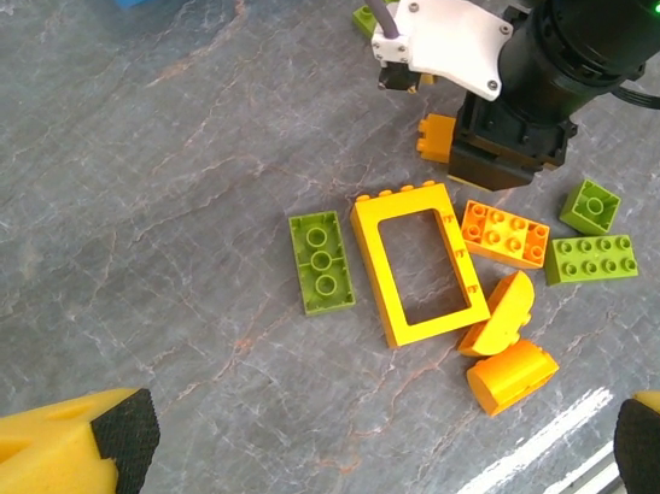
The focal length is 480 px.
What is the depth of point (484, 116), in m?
0.267
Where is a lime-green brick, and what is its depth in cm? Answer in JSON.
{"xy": [580, 259], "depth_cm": 34.2}
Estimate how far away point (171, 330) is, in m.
0.300
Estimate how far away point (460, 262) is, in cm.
31.2
